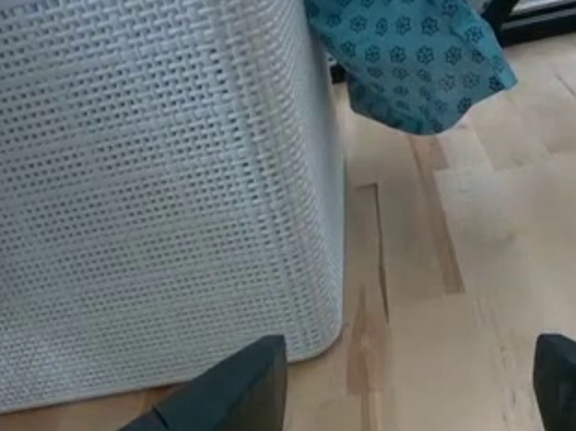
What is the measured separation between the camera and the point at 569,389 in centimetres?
8.4

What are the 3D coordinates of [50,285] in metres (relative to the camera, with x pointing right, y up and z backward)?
(-0.114, -0.035, -0.304)

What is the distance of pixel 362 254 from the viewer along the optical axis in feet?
1.264

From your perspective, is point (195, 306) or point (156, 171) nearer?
point (156, 171)

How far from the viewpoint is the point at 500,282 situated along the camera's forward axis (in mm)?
323

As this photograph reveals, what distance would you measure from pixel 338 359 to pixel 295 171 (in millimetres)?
103

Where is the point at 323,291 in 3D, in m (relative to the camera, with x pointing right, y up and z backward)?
(0.019, -0.039, -0.306)

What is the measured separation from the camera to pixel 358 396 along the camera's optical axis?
0.916 ft

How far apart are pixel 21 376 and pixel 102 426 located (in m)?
0.056

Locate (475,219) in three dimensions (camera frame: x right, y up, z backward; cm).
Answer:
(12.4, -0.2, -38.6)

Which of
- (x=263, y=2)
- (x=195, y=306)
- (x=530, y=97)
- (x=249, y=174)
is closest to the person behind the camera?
(x=263, y=2)

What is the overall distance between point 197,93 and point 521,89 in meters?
0.412

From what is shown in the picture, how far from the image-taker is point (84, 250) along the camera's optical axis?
29.2 cm

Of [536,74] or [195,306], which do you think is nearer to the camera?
[195,306]

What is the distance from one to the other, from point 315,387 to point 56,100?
0.568 ft

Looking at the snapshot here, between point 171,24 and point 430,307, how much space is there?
192 mm

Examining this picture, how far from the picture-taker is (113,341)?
0.320 metres

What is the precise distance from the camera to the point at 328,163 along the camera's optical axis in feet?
1.169

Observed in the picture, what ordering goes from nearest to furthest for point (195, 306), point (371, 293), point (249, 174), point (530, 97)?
point (249, 174) < point (195, 306) < point (371, 293) < point (530, 97)

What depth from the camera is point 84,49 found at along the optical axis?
24.4cm

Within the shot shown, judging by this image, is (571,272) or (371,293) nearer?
(571,272)

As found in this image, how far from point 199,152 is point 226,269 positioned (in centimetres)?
6.1

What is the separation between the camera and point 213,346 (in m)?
0.318
